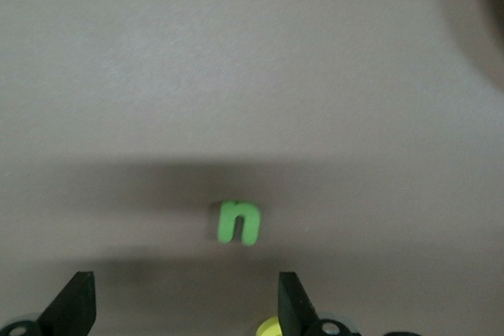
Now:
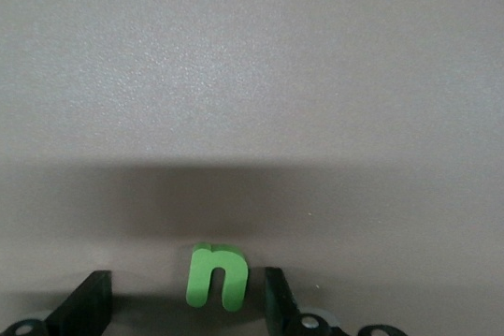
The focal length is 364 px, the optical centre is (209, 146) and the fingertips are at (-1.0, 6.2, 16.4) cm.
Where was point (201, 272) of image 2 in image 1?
[228, 218]
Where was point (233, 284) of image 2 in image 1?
[250, 226]
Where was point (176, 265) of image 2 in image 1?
[209, 214]
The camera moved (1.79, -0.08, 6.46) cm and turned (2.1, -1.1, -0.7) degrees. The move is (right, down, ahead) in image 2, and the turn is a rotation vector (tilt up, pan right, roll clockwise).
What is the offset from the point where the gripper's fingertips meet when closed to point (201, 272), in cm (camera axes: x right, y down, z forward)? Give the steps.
In image 1: (228, 218)
Lens distortion: small
Without the rotation = (228, 218) rotated by (-2.1, 1.1, 0.7) degrees = (234, 232)
Shift in y = 232 - 272 = -40 px
Pixels from centre = 232 - 146 = 86 px
Depth = (focal length * move down - pixels from centre * move ahead) / shift = (364 * (-0.08) - 86 * 6.46) / (-40) = (-29.12 - 555.56) / (-40) = -584.68 / (-40) = 14.6 cm
Right of the camera = (x - centre x) * depth / focal length = (201 - 209) * 14.6 / 364 = -0.3 cm
Down from the camera = (y - centre y) * depth / focal length = (272 - 146) * 14.6 / 364 = 5.1 cm
From the fingertips = (right, down, depth) - fingertips = (-0.3, 5.1, 14.6) - (-1.0, 6.2, 16.4) = (0.7, -1.1, -1.8) cm
If I closed now, would that point be between the fingertips? maybe
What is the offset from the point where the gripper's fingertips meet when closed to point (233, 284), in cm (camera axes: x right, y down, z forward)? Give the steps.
In image 1: (250, 226)
Lens distortion: small
Without the rotation = (250, 226) rotated by (-2.1, 1.1, 0.7) degrees = (256, 241)
Shift in y = 241 - 284 = -43 px
Pixels from centre = 241 - 146 = 95 px
Depth = (focal length * move down - pixels from centre * move ahead) / shift = (364 * (-0.08) - 95 * 6.46) / (-43) = (-29.12 - 613.7) / (-43) = -642.82 / (-43) = 14.9 cm
Right of the camera = (x - centre x) * depth / focal length = (233 - 209) * 14.9 / 364 = 1.0 cm
Down from the camera = (y - centre y) * depth / focal length = (284 - 146) * 14.9 / 364 = 5.6 cm
From the fingertips = (right, down, depth) - fingertips = (1.0, 5.6, 14.9) - (-1.0, 6.2, 16.4) = (2.0, -0.6, -1.5) cm
If I closed now, would that point be between the fingertips? maybe
